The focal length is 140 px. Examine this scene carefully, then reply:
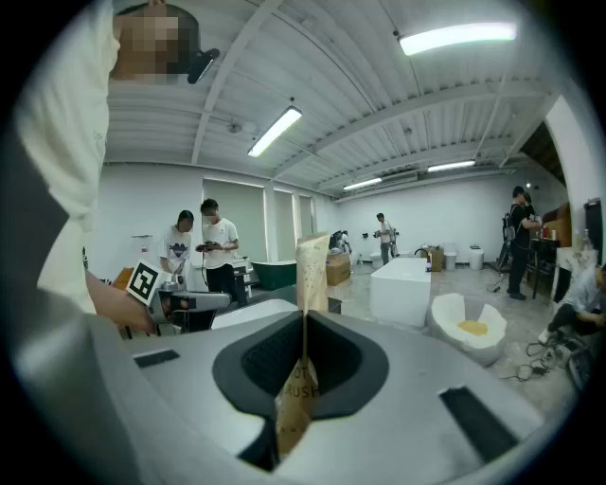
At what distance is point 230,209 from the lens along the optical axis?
320.1 cm

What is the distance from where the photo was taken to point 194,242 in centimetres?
258.5

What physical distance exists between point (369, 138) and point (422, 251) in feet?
11.748

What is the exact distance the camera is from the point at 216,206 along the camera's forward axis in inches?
64.49

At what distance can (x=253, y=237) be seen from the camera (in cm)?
360.0

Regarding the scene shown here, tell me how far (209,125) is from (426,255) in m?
5.902

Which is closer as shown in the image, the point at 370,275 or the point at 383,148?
the point at 383,148

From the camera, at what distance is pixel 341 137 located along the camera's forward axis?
7.001 ft

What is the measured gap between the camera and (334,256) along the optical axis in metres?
3.736

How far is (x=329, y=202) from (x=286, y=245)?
8.889ft

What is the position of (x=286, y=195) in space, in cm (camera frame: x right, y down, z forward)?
(-56.2, -136.3, 438.0)

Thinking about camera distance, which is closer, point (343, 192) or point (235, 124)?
point (235, 124)

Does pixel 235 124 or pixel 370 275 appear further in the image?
pixel 370 275

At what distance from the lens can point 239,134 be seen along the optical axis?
2049 millimetres

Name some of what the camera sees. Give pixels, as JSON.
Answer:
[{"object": "tube", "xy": [309, 285]}]

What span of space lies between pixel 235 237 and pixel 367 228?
488.6 cm

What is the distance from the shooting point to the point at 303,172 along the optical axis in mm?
3949

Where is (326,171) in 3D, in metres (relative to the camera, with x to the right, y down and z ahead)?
(0.654, -1.968, 3.939)
